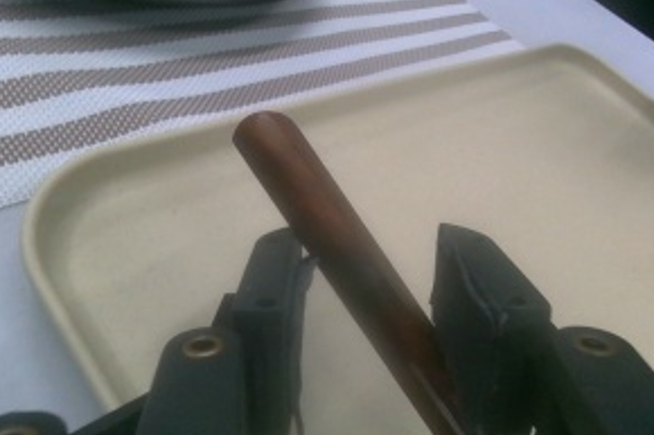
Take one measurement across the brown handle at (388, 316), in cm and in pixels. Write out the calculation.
Physical size ≈ 1.1 cm
Edges: (364, 333), (414, 299)
Size in pixels = √((414 − 364)² + (333 − 299)²) = 60 px
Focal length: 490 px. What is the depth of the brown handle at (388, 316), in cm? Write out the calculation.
Depth = focal length × physical size / size in pixels = 490 × 1.1 / 60 = 9.0 cm
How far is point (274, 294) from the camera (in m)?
0.08
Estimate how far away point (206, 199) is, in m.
0.16
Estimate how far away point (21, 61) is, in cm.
16.6
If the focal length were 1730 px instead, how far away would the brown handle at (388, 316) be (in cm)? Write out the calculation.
Depth = focal length × physical size / size in pixels = 1730 × 1.1 / 60 = 31.7 cm
